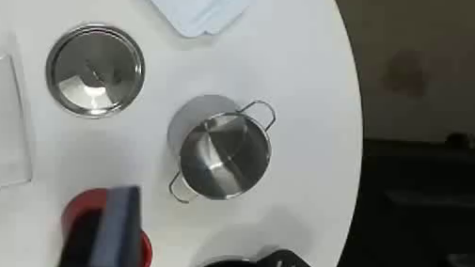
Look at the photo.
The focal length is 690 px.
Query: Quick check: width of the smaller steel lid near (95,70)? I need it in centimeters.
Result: 9.6 centimeters
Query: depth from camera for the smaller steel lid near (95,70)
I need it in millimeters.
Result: 674 millimeters
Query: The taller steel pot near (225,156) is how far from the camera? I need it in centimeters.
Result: 66.7 centimeters
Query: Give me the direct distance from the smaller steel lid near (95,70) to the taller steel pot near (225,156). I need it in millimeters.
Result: 152 millimeters
